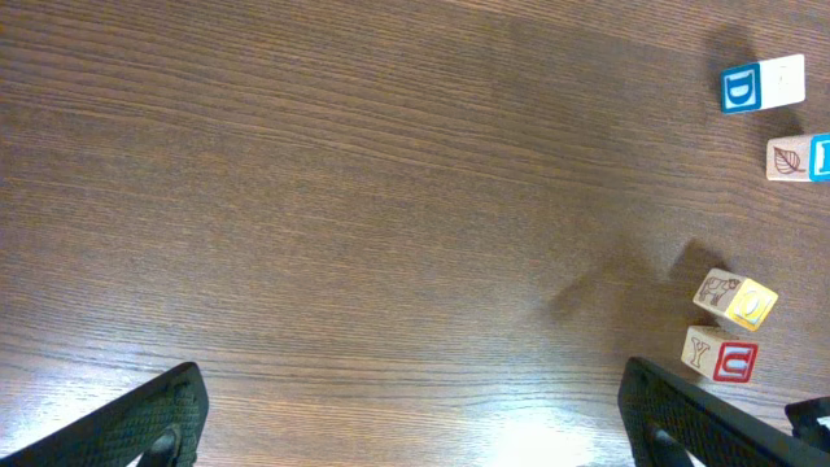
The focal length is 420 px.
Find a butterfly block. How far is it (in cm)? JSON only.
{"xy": [733, 297], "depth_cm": 28.9}
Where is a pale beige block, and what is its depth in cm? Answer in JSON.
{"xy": [787, 149], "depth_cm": 29.0}
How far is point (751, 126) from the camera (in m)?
0.30
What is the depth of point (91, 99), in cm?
25.2
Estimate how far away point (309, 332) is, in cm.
29.0
